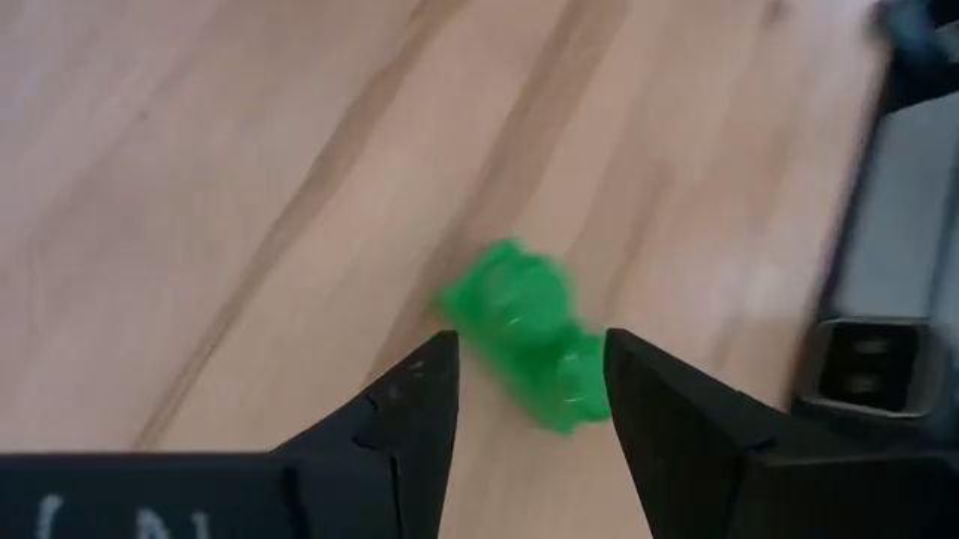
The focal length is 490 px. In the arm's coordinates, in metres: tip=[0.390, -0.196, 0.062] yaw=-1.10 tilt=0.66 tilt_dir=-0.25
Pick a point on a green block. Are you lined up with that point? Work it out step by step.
Green block: at (528, 337)
Where the gripper would land if it went straight down: (430, 351)
Error right in the image ≈ 0.019 m
Error up in the image ≈ 0.005 m
Image right, in the arm's axes = (cos(yaw), sin(yaw)) = (cos(-1.10), sin(-1.10)) = (0.454, -0.891)
Image up, in the arm's axes = (-sin(yaw), cos(yaw)) = (0.891, 0.454)
Move = error right * image right + error up * image up = 0.019 * (0.454, -0.891) + 0.005 * (0.891, 0.454) = (0.013, -0.015) m
Target = tip + move = (0.390, -0.196) + (0.013, -0.015) = (0.403, -0.211) m
Distance to move = sqrt(0.013^2 + (-0.015)^2) = 0.01985 m
Lined up (within 0.02 m)? 0.01985 < 0.02, so yes
